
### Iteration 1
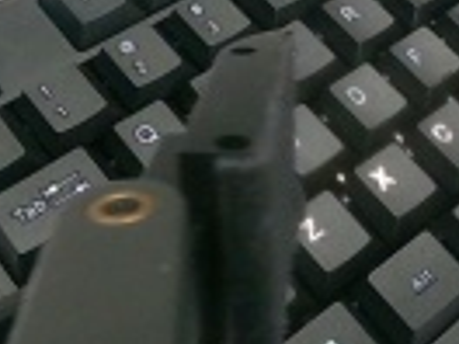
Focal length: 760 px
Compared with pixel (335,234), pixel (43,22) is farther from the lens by three centimetres.
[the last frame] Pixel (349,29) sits seventeen centimetres from the camera.

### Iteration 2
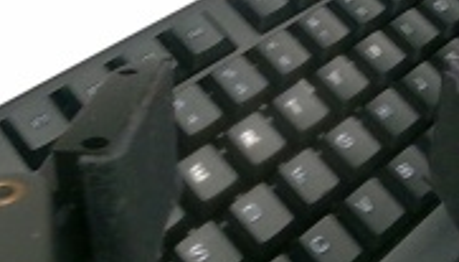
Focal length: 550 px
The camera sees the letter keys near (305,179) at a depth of sixteen centimetres.
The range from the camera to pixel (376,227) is sixteen centimetres.
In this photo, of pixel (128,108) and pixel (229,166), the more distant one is pixel (229,166).

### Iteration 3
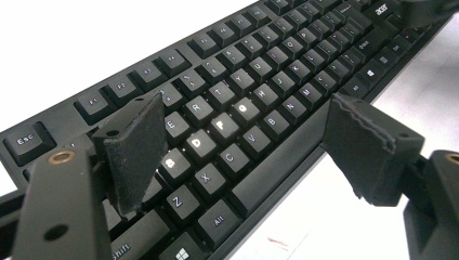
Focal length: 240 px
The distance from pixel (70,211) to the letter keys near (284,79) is fifteen centimetres.
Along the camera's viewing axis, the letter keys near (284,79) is seventeen centimetres out.
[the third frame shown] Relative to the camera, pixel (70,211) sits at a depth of five centimetres.

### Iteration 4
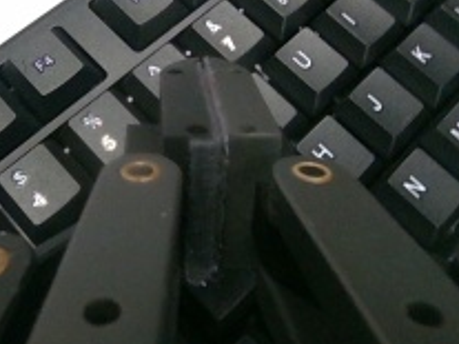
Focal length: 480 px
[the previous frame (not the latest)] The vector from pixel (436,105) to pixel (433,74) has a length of four centimetres.
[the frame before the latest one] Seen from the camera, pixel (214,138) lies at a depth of fourteen centimetres.
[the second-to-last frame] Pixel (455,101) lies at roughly twenty-two centimetres from the camera.
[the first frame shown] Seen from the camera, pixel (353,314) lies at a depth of fourteen centimetres.
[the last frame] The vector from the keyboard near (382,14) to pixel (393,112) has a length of three centimetres.
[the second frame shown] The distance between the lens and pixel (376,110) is seventeen centimetres.
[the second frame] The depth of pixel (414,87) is eighteen centimetres.
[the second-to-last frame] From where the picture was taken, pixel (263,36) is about eighteen centimetres away.
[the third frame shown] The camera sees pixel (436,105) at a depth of twenty-one centimetres.
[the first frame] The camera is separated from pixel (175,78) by seventeen centimetres.
